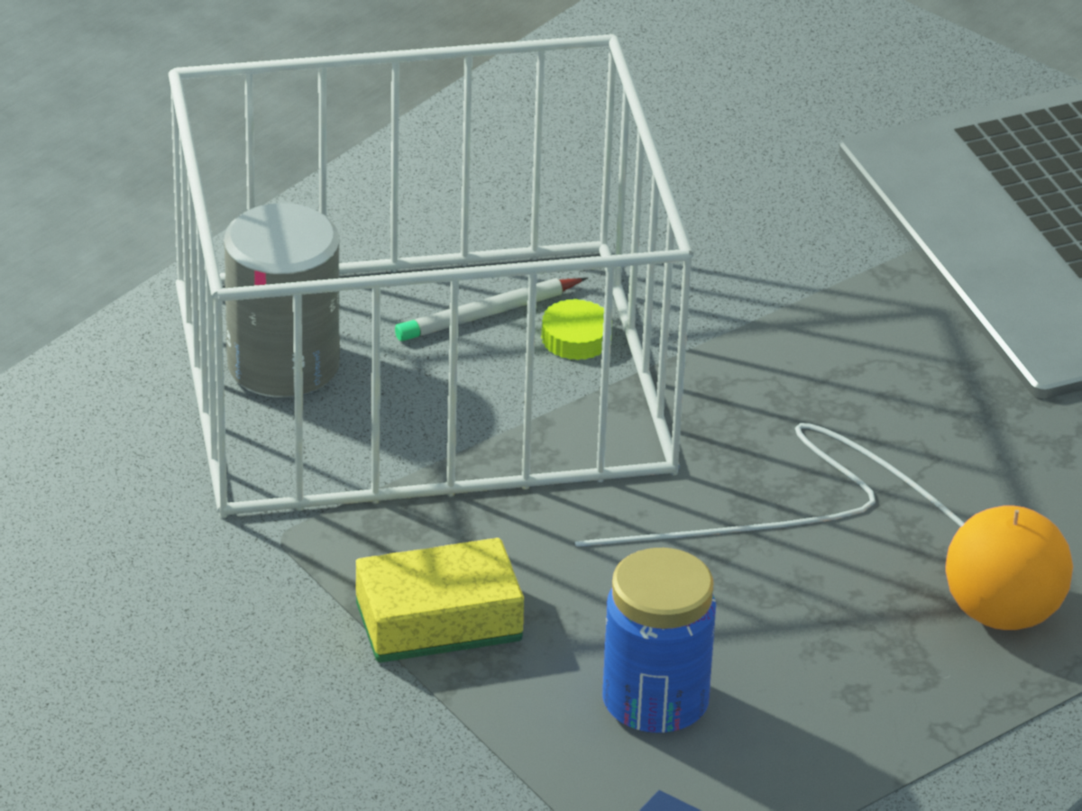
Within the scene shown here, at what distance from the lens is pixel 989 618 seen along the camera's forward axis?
2490 mm

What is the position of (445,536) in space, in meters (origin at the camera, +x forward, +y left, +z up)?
(2.572, 0.060, -0.083)

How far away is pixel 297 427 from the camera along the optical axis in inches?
100.18

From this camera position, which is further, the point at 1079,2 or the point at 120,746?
the point at 1079,2

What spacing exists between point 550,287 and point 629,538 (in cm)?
25.4

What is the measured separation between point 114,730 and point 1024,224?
778 mm

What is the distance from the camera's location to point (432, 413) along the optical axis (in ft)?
8.76

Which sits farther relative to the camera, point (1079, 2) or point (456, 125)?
point (1079, 2)

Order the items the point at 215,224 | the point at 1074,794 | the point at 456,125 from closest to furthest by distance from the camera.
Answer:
the point at 1074,794 < the point at 456,125 < the point at 215,224

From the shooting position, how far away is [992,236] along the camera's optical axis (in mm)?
2816

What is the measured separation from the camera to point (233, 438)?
2643 mm

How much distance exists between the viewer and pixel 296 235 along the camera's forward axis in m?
2.63

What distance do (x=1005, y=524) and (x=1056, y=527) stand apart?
0.121 ft

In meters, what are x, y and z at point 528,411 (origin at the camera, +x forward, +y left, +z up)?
(2.570, 0.008, -0.004)

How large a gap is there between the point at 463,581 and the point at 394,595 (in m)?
0.04

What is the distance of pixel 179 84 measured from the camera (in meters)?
2.64

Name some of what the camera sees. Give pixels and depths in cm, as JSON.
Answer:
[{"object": "cap", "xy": [573, 329], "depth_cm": 271.7}]

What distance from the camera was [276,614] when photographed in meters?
2.51
